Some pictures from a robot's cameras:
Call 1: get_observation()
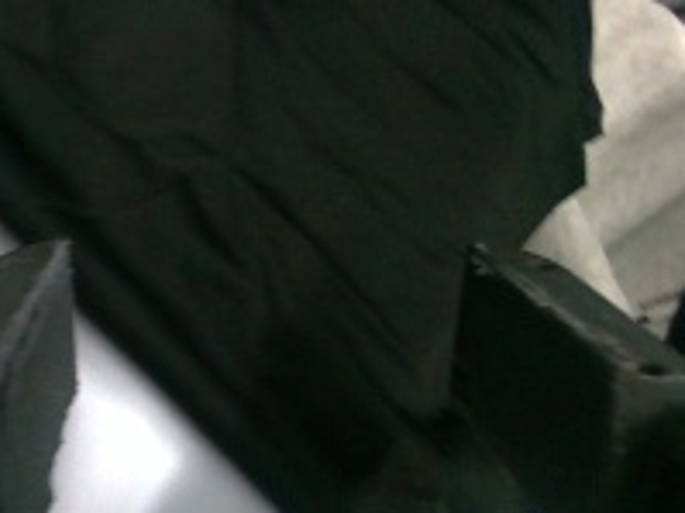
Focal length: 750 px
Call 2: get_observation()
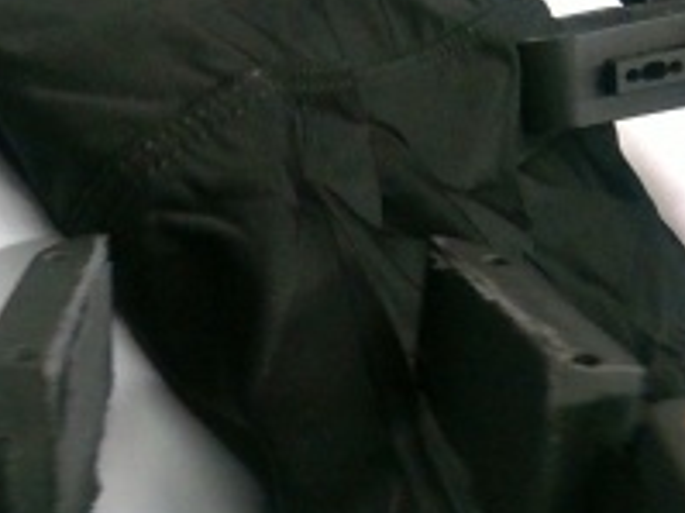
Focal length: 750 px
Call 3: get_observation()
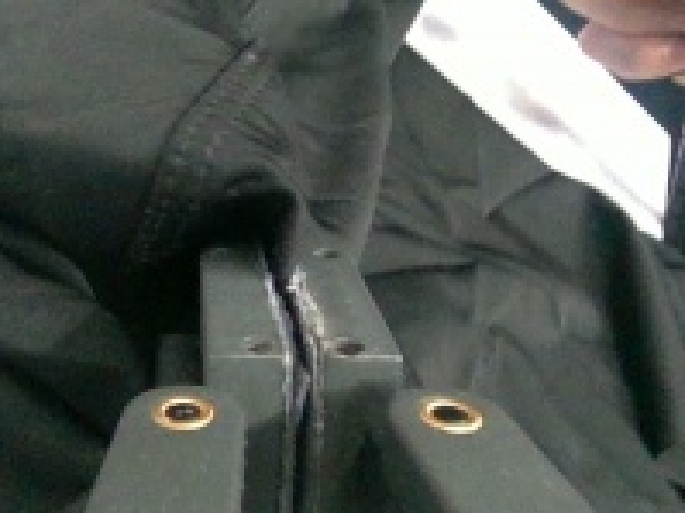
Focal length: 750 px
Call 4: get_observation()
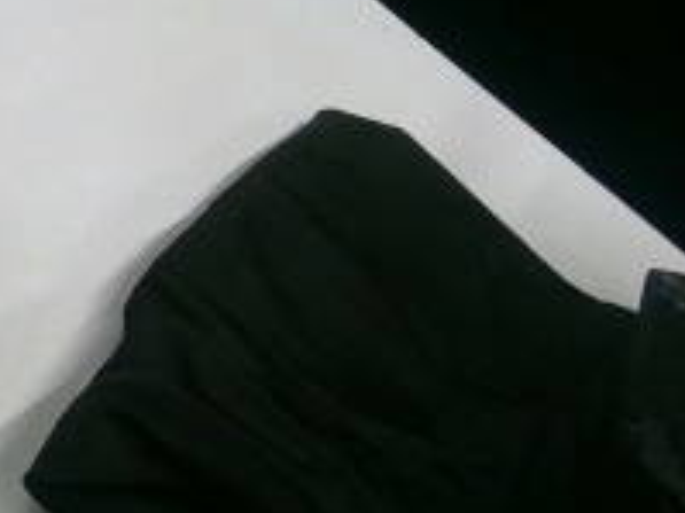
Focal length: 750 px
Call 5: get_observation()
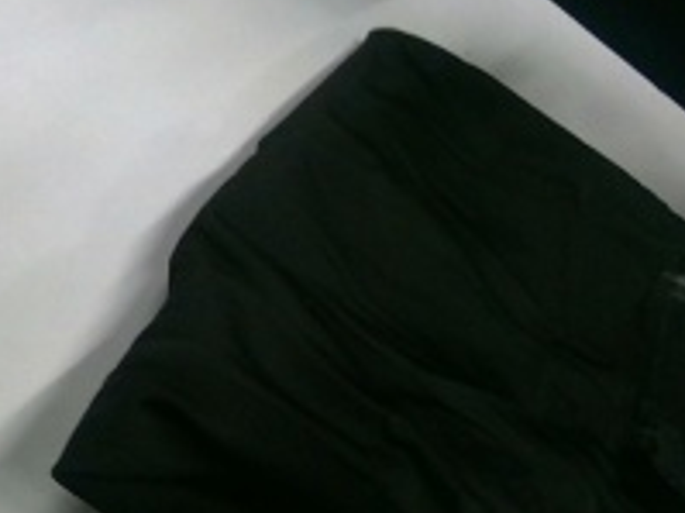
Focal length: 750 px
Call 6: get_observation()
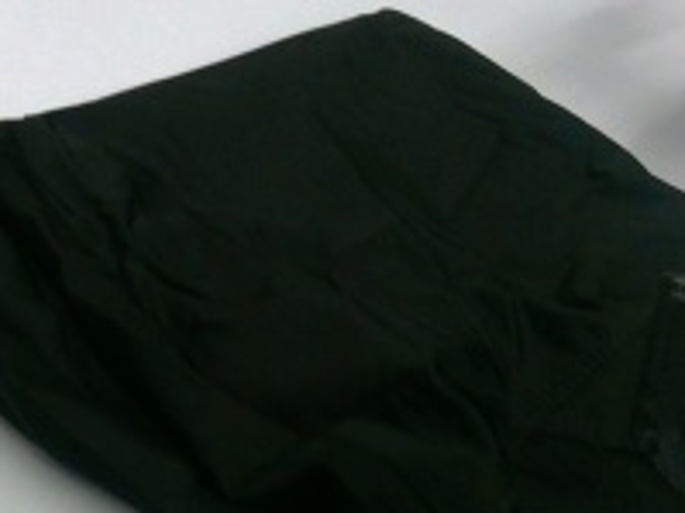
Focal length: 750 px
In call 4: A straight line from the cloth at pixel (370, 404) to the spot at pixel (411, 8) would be thirty-four centimetres long.
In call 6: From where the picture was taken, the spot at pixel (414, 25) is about thirty-one centimetres away.
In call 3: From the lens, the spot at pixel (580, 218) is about twenty-six centimetres away.
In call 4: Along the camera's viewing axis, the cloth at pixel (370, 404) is twenty-one centimetres out.
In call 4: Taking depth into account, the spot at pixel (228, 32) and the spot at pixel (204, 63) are four centimetres apart.
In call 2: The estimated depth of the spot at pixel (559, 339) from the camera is eight centimetres.
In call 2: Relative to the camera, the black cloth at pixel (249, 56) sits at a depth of eleven centimetres.
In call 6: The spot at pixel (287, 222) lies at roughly twenty-two centimetres from the camera.
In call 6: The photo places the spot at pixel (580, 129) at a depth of twenty-nine centimetres.
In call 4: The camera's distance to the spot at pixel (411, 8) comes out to forty-nine centimetres.
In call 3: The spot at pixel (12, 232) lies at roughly ten centimetres from the camera.
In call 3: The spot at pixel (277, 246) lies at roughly eleven centimetres from the camera.
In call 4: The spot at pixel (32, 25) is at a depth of twenty-four centimetres.
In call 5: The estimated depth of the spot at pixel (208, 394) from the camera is fourteen centimetres.
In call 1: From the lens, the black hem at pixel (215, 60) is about fourteen centimetres away.
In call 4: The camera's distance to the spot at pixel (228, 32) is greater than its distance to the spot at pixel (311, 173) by five centimetres.
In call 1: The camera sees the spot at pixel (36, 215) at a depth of eleven centimetres.
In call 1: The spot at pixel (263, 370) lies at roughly twelve centimetres from the camera.
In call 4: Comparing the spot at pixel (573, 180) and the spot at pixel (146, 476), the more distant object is the spot at pixel (573, 180).
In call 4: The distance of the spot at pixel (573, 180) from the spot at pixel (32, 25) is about thirty centimetres.
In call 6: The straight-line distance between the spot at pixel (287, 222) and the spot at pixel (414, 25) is thirteen centimetres.
